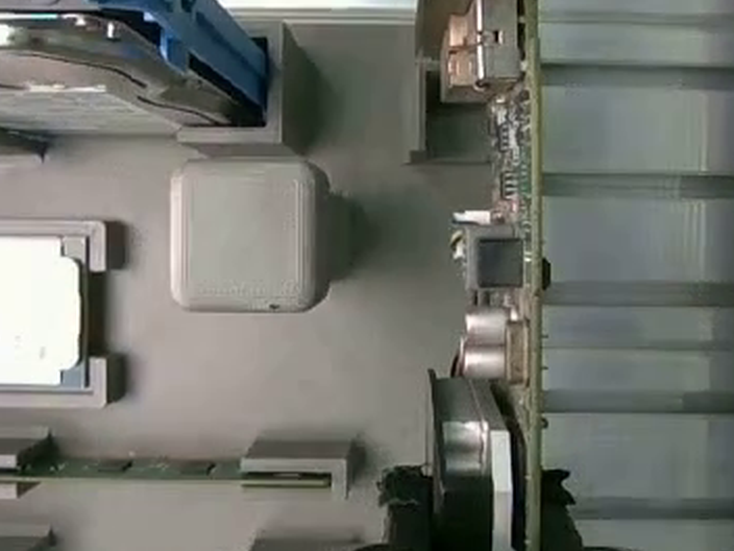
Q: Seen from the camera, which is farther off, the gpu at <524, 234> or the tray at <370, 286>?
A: tray
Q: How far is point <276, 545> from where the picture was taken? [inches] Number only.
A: 11.6
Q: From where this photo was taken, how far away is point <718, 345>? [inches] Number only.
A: 11.5
